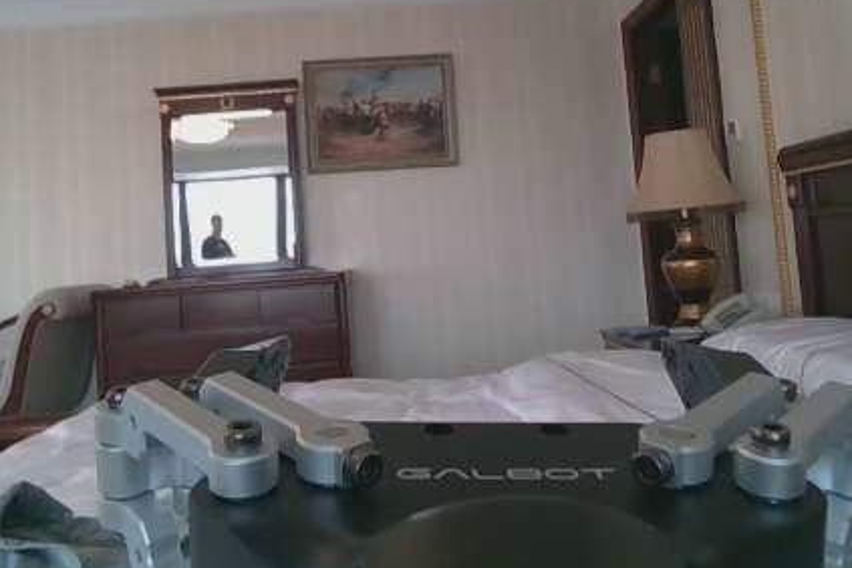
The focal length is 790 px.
The framed painting at (379, 115) width, in metres? Roughly is fine. Tell me briefly. Answer: Approximately 0.8 meters.
How far does the camera sit from the lamp at (679, 182), in metres? Roughly is fine. Tell me briefly. Answer: 2.8 meters, roughly.
